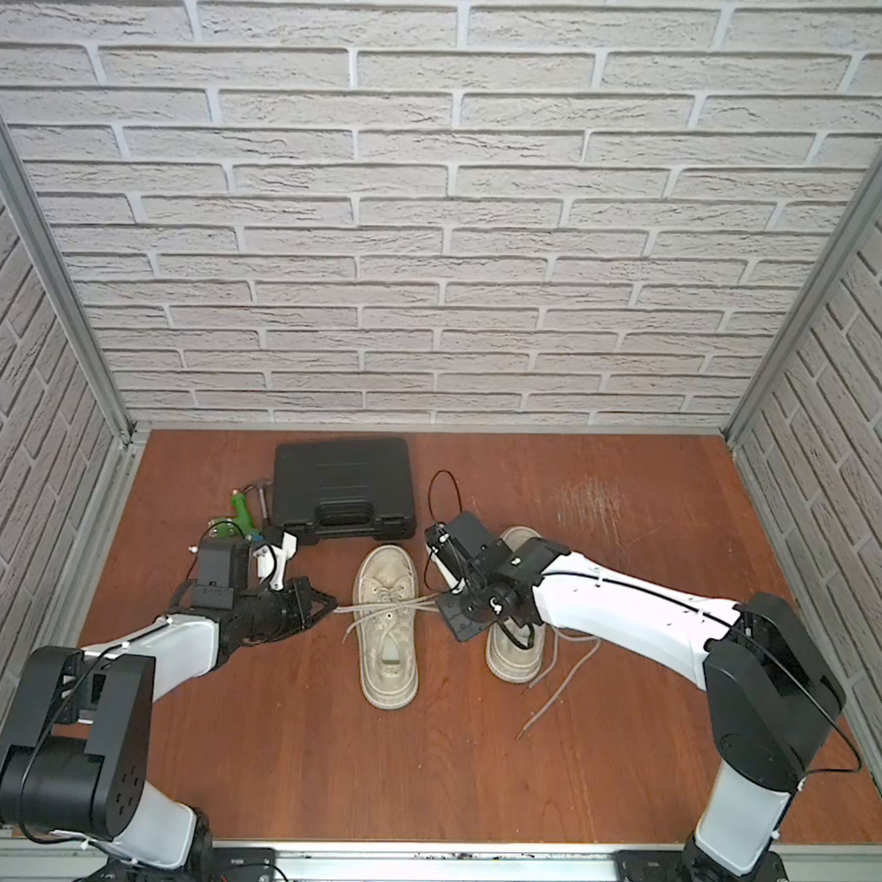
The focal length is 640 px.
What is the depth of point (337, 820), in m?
0.80
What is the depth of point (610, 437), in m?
1.23
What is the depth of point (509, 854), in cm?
78.9
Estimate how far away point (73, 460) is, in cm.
109.4
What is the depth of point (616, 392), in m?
1.21
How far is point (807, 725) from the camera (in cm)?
48.9
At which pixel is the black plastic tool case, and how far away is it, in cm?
(359, 483), 107.8 cm
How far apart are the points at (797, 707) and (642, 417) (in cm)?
84.1
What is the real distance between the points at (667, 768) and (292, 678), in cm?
52.2
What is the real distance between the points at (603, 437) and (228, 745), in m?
0.85
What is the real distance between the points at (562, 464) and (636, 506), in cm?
15.0
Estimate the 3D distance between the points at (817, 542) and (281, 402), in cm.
95.4
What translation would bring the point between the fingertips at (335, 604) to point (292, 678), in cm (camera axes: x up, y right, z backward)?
-10.7, -6.1, -0.1
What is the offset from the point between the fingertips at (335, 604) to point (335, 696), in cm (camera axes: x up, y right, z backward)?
-12.7, 0.2, 1.6
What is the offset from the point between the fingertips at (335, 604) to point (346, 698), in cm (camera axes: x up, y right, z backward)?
-12.8, 1.8, 2.1
